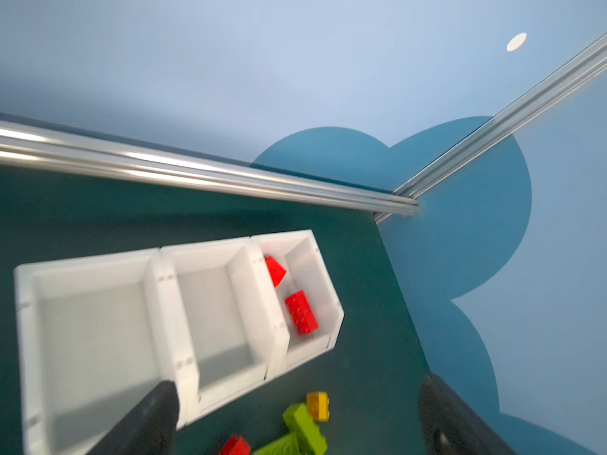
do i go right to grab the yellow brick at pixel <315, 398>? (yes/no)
yes
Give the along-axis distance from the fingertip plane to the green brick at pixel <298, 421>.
Estimated 15.0 centimetres.
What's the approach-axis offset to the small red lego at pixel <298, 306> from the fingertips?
27.2 centimetres from the fingertips.
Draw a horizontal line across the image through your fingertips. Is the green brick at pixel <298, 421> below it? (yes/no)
Yes.
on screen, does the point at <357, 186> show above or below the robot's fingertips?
The point at <357, 186> appears above the robot's fingertips in the image.
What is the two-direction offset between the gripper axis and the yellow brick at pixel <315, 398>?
The sideways and vertical offset from the gripper's axis to the yellow brick at pixel <315, 398> is 2.7 centimetres right and 31.1 centimetres down.
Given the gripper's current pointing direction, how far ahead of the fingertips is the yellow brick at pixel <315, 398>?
Roughly 18.5 centimetres.
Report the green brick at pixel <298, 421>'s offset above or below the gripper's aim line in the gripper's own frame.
The up/down offset of the green brick at pixel <298, 421> from the tool axis, in the end effector's frame, is 29.8 centimetres down.
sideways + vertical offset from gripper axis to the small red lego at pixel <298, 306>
It's 0.4 centimetres right and 23.1 centimetres down in the gripper's frame.
